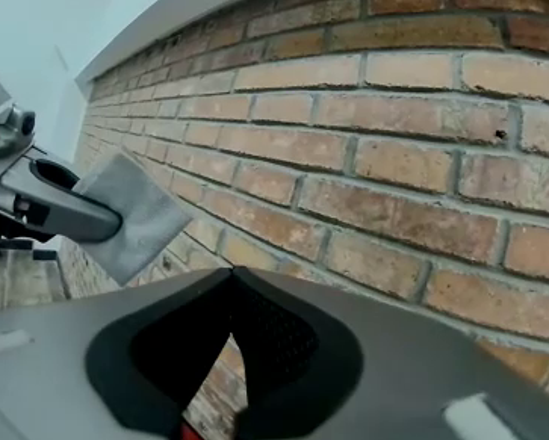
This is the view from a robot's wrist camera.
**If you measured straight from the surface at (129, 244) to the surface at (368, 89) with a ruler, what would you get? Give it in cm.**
32 cm

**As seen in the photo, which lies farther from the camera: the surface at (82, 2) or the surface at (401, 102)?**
the surface at (82, 2)

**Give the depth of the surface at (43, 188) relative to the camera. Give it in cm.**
12 cm

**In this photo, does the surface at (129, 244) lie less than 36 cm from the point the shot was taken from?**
yes

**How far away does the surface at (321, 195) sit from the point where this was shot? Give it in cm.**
30 cm

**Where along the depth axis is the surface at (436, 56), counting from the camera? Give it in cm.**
21 cm

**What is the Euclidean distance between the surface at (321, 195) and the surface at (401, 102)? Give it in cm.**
15 cm

